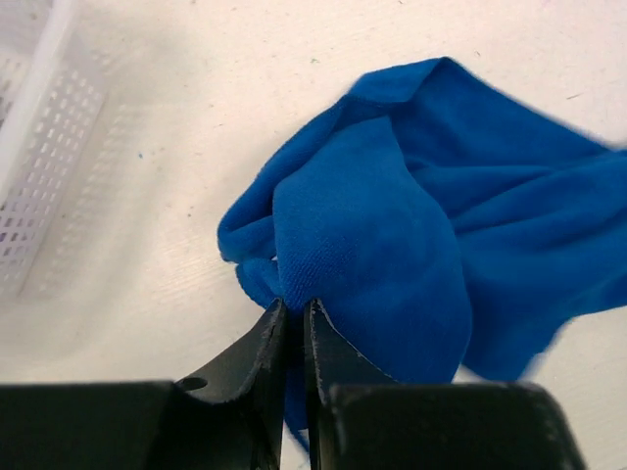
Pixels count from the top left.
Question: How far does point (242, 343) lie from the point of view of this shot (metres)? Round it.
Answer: 0.10 metres.

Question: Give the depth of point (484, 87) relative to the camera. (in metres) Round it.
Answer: 0.29 metres.

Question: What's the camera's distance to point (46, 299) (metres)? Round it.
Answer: 0.30 metres.

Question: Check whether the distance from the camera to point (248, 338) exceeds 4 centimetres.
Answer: Yes.

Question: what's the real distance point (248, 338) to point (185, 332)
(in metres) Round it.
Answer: 0.21 metres.

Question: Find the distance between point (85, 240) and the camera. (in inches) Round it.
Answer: 12 inches.

